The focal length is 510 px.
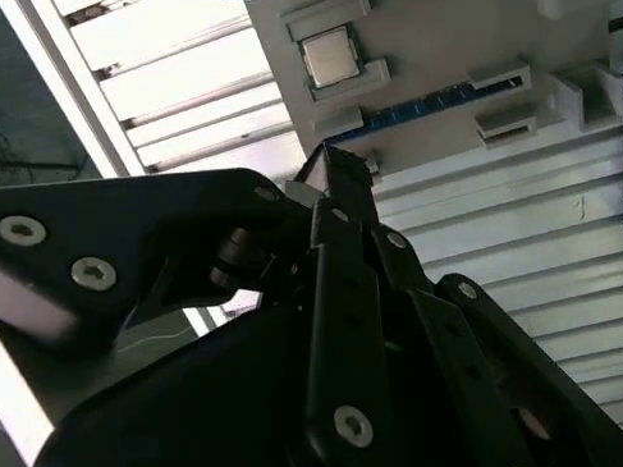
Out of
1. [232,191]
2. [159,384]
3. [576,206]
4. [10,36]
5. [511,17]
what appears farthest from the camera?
[10,36]

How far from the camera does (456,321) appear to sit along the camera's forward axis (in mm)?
100

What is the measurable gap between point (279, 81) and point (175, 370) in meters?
0.30

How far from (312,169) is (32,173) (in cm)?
138.5

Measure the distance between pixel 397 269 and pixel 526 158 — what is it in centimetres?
31.3

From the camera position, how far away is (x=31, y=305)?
0.223 feet

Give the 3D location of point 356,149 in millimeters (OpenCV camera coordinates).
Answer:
(33, -63, 376)

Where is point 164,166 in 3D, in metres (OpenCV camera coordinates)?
(-0.116, -0.053, 0.396)

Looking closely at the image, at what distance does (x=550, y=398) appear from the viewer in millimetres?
100

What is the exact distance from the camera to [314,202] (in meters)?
0.13

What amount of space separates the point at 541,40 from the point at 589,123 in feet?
0.21

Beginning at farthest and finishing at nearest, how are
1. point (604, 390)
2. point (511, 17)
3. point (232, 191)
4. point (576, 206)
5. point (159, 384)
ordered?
1. point (604, 390)
2. point (576, 206)
3. point (511, 17)
4. point (232, 191)
5. point (159, 384)

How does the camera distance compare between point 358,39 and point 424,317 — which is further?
point 358,39

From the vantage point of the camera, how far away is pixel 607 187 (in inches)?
15.80

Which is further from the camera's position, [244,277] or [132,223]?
[244,277]

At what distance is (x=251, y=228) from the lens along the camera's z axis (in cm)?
10.8

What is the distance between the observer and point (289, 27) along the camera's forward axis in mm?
321

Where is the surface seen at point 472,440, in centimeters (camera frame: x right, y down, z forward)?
(2.3, 2.9, 7.3)

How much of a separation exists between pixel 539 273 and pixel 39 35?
0.44 m

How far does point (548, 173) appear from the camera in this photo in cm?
39.5

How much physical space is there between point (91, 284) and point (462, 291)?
0.273ft

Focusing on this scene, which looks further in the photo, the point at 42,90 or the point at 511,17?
the point at 42,90

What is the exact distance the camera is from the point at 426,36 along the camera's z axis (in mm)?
330
